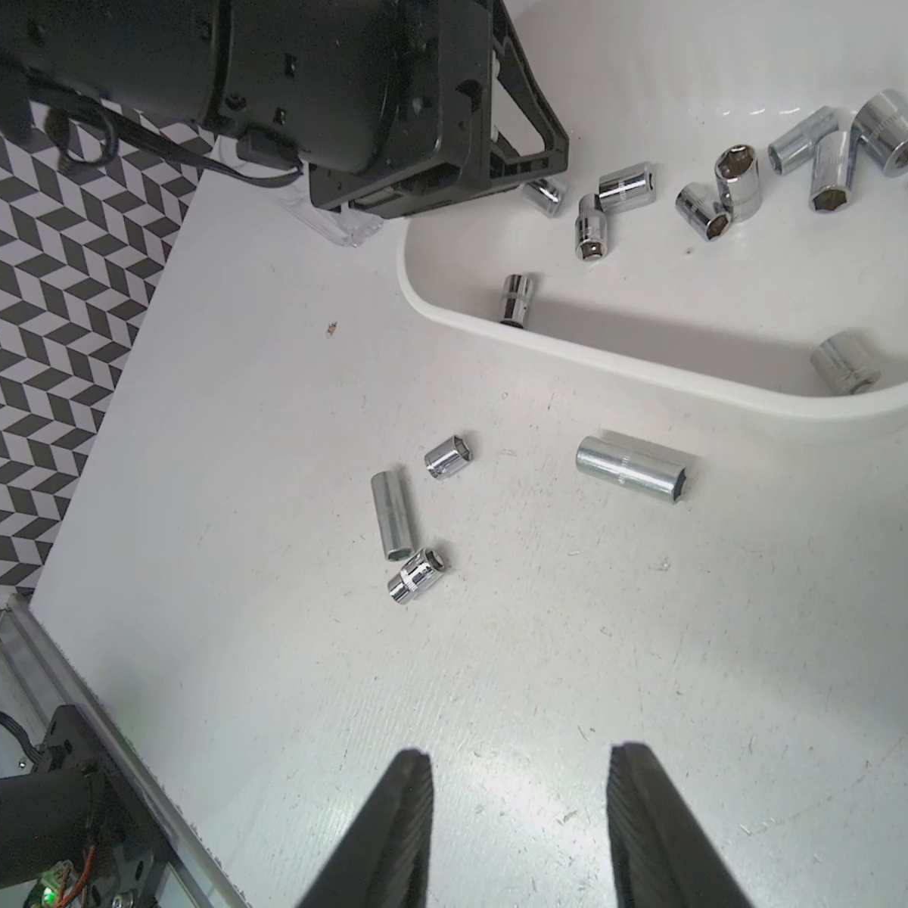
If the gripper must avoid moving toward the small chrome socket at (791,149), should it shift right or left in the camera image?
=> left
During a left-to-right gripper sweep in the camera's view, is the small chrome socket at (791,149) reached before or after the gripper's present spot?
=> after
